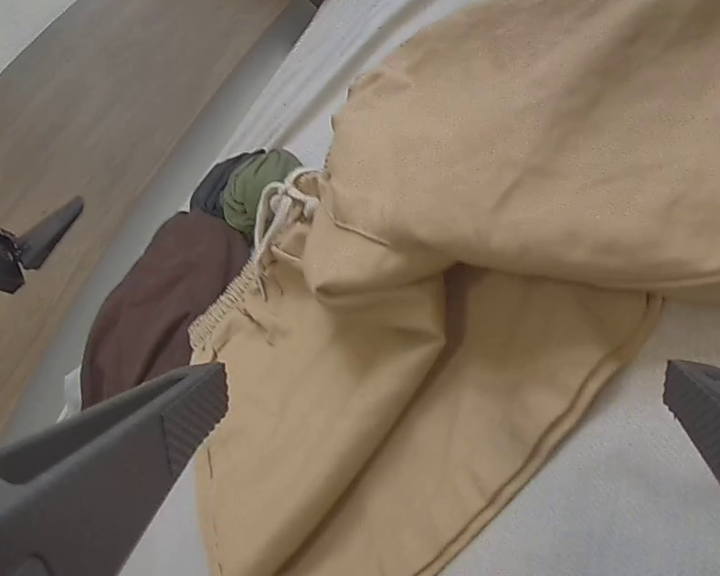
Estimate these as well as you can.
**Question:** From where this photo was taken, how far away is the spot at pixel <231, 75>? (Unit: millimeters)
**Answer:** 1102 millimeters.

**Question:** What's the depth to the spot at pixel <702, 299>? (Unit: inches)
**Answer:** 4.5 inches.

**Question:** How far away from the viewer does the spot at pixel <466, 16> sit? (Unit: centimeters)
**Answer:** 30.3 centimeters.

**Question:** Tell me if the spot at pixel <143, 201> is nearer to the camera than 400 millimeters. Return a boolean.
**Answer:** False

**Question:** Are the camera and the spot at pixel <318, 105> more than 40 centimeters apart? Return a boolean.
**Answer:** True

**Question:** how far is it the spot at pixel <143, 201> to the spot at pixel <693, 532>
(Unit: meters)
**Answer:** 1.070 meters.

